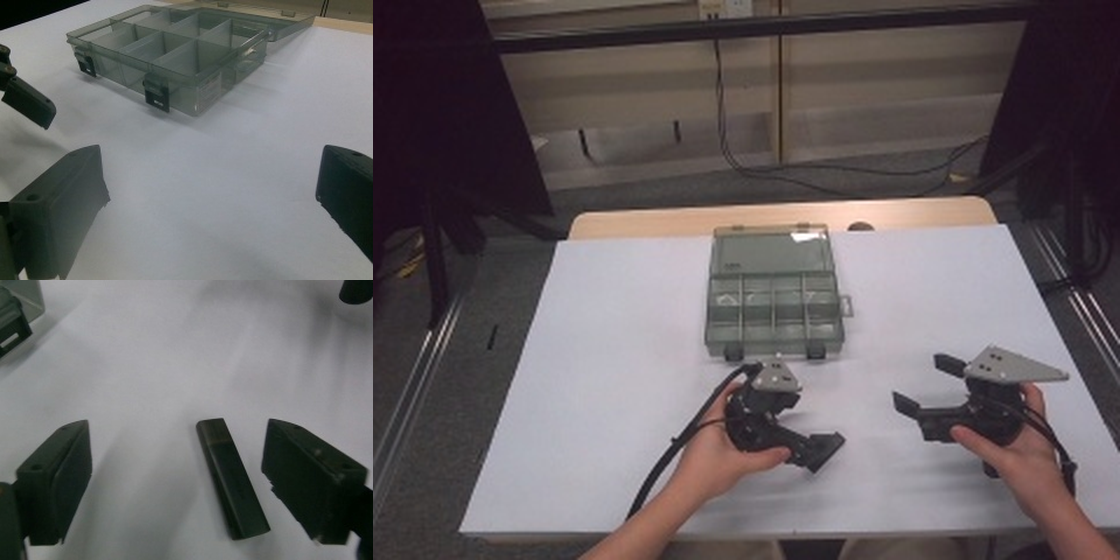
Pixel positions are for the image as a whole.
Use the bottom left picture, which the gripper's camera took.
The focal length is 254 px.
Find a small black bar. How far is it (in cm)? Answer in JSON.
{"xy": [232, 478], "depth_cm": 12.5}
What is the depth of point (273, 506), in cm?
13.0
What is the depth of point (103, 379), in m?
0.151
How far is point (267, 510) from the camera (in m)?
0.129
